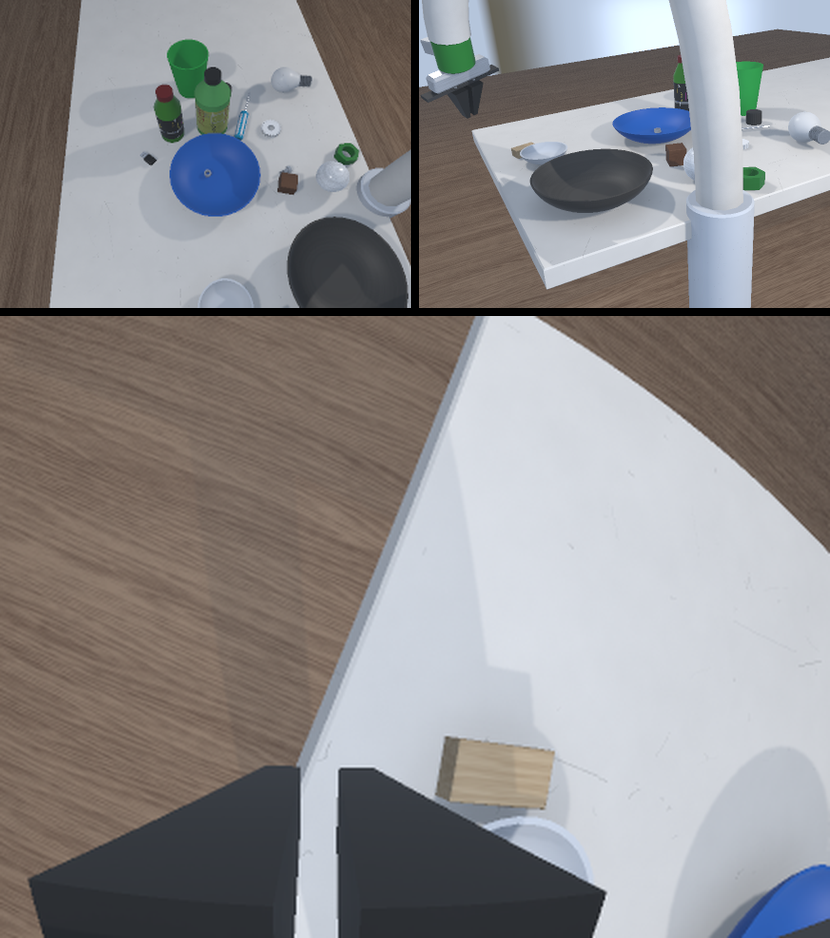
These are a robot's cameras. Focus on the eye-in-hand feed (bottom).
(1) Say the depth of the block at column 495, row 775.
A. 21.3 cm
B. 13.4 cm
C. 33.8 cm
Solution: A
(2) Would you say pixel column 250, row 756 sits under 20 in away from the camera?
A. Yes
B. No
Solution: B
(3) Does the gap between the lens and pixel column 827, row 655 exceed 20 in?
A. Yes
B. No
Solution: B
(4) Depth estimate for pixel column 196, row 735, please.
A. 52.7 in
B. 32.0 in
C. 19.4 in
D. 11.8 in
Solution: B
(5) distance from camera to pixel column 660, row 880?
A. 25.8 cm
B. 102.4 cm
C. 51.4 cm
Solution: A
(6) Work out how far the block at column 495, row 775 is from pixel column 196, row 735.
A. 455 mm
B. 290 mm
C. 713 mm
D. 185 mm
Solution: C
